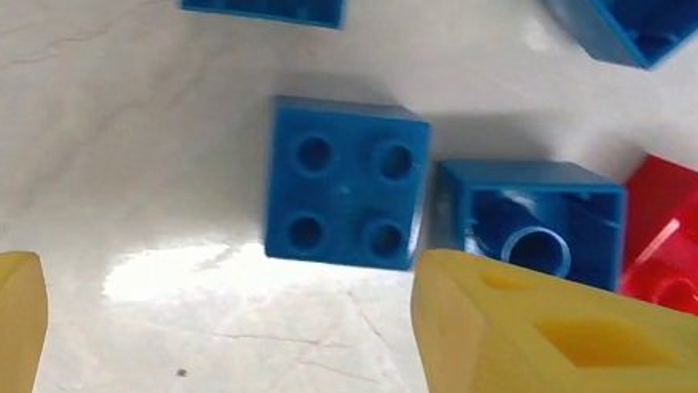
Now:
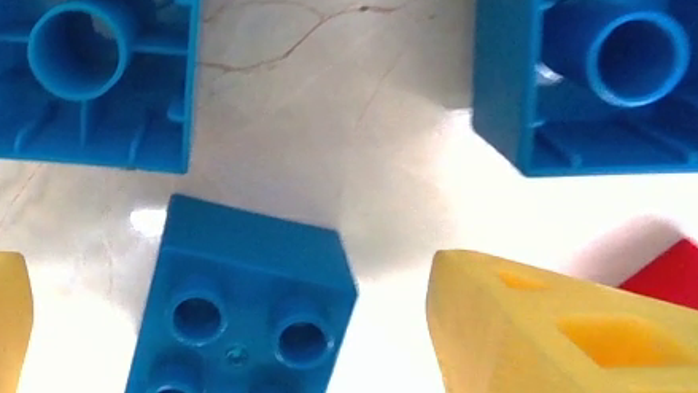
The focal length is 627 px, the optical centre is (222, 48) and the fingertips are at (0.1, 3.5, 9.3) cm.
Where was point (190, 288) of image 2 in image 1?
[308, 130]
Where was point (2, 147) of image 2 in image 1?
[209, 4]
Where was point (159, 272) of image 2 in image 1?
[283, 125]
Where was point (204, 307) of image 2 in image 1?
[318, 147]
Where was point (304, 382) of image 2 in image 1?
[400, 197]
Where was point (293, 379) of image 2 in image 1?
[391, 196]
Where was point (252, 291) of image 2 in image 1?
[354, 133]
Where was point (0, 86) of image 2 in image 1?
out of view
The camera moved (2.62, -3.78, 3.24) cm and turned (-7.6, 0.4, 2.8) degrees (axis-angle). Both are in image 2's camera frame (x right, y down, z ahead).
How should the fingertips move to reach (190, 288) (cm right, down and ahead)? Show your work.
Same point in image 1: (308, 130)
Lens distortion: small
With the camera's turn undone = (308, 130) rotated by (7.6, -0.4, -2.8) degrees = (305, 42)
Parallax in y = 42 − 288 = -246 px
Pixels from centre = 42 − 48 = -6 px
Depth = (focal length × move down − pixels from centre × move ahead) / parallax = (627 × (-3.78) − (-6) × 3.24) / (-246) = (-2370.06 − (-19.44)) / (-246) = -2350.62 / (-246) = 9.6 cm
Right of the camera = (x − centre x) × depth / focal length = (190 − 222) × 9.6 / 627 = -0.5 cm
Down from the camera = (y − centre y) × depth / focal length = (288 − 48) × 9.6 / 627 = 3.7 cm
Offset = (right, down, depth) − fingertips = (-0.5, 3.7, 9.6) − (0.1, 3.5, 9.3) = (-0.6, 0.2, 0.3) cm
Between the fingers? yes
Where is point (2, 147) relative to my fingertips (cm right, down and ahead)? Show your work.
Same point in image 1: (209, 4)
Lens distortion: small
With the camera's turn undone = (209, 4) rotated by (7.6, -0.4, -2.8) degrees = (200, -80)
Parallax in y = -80 − 147 = -227 px
Pixels from centre = -80 − 48 = -128 px
Depth = (focal length × move down − pixels from centre × move ahead) / parallax = (627 × (-3.78) − (-128) × 3.24) / (-227) = (-2370.06 − (-414.72)) / (-227) = -1955.34 / (-227) = 8.6 cm
Right of the camera = (x − centre x) × depth / focal length = (2 − 222) × 8.6 / 627 = -3.0 cm
Down from the camera = (y − centre y) × depth / focal length = (147 − 48) × 8.6 / 627 = 1.4 cm
Offset = (right, down, depth) − fingertips = (-3.0, 1.4, 8.6) − (0.1, 3.5, 9.3) = (-3.1, -2.1, -0.7) cm
Between the fingers? no
